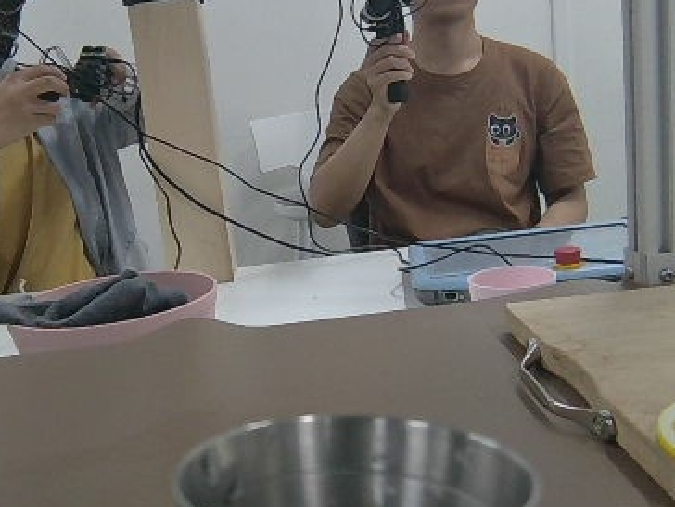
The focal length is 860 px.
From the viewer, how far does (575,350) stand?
465 millimetres

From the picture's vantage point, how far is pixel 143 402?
1.635 feet

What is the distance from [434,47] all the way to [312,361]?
116.3 cm

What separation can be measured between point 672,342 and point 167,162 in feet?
2.783

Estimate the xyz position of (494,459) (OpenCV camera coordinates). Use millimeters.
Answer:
(40, 53, 225)

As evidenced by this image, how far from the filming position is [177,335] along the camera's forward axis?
60.8 cm

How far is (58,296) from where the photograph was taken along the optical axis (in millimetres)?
840

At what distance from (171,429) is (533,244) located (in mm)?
751

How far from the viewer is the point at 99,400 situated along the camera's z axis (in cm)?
50.9

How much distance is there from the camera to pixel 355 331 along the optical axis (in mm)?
592

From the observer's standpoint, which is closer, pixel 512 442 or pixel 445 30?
pixel 512 442

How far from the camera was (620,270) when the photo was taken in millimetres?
967

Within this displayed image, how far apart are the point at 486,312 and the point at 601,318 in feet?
0.342

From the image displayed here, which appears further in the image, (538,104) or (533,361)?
(538,104)

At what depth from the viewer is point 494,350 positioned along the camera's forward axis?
20.79 inches

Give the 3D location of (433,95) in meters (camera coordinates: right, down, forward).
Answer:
(0.176, -0.292, 1.621)

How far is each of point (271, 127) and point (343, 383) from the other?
6.065 ft

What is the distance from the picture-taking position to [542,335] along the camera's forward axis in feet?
1.620

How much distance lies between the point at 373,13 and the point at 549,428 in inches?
38.03

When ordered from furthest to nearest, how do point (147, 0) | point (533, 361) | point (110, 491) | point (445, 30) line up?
point (445, 30) → point (147, 0) → point (533, 361) → point (110, 491)

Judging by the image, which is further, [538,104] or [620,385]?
[538,104]

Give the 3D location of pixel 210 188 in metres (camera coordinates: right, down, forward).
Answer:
(-0.177, -0.091, 1.196)

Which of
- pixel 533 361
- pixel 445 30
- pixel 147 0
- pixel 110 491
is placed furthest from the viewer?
pixel 445 30
